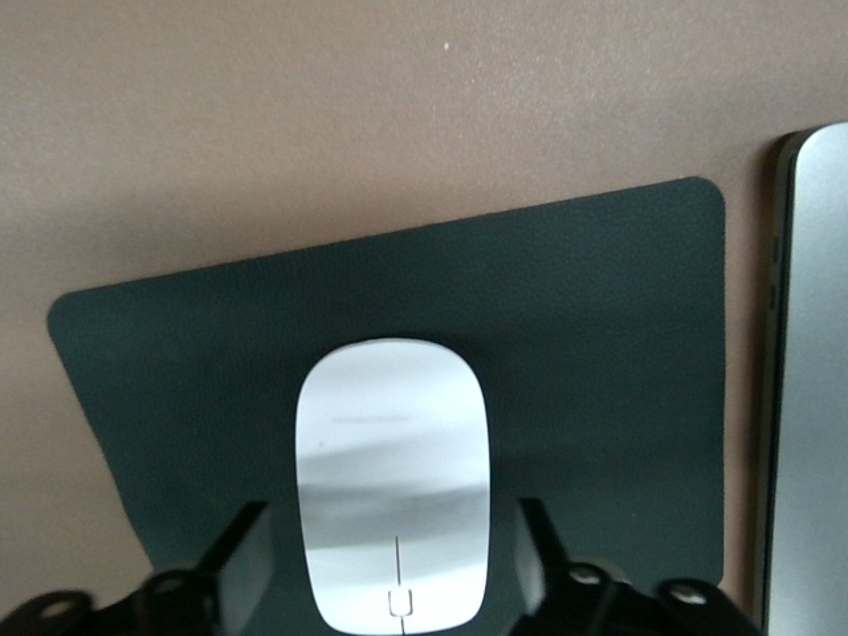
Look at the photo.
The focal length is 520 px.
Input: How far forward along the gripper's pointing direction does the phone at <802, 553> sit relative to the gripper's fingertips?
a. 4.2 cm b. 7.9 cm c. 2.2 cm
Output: c
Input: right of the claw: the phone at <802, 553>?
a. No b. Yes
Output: b
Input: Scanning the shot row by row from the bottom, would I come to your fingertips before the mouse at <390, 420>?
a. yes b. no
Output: a
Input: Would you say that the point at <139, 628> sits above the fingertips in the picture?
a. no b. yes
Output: a
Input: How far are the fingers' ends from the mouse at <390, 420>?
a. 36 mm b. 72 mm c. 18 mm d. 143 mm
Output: a
